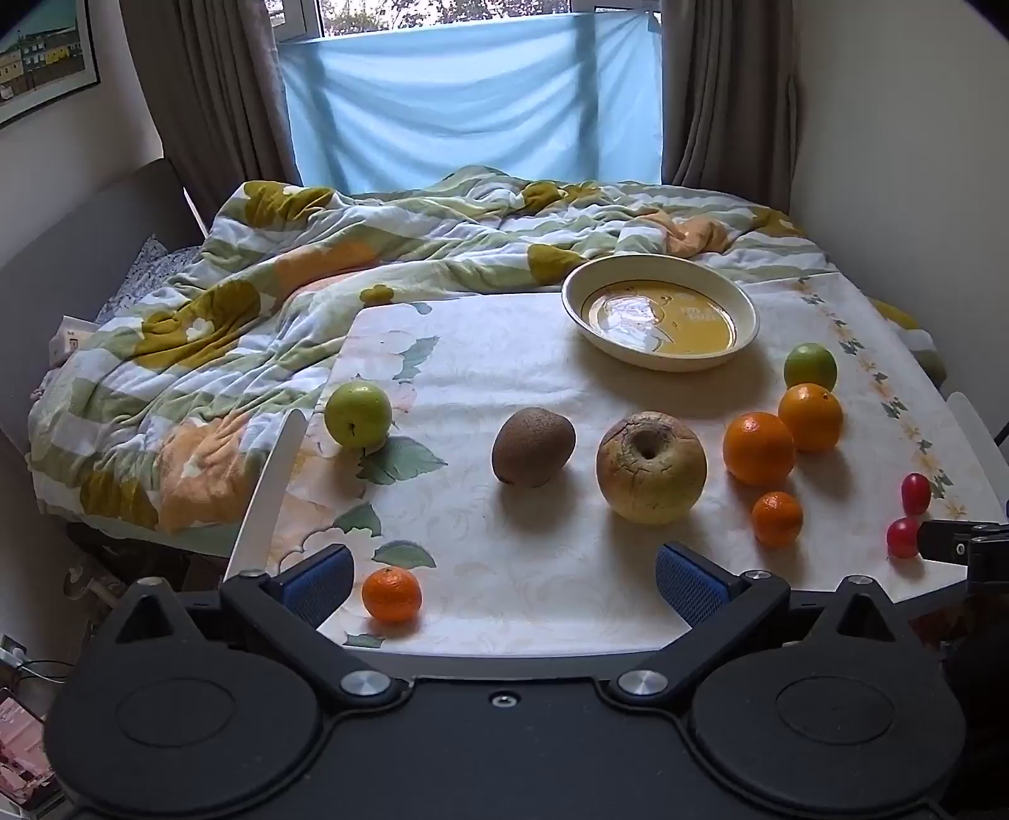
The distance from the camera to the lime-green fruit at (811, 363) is 0.345 m.
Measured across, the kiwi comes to 0.050 m.
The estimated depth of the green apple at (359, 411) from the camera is 0.341 m.
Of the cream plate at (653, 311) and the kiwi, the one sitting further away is the cream plate.
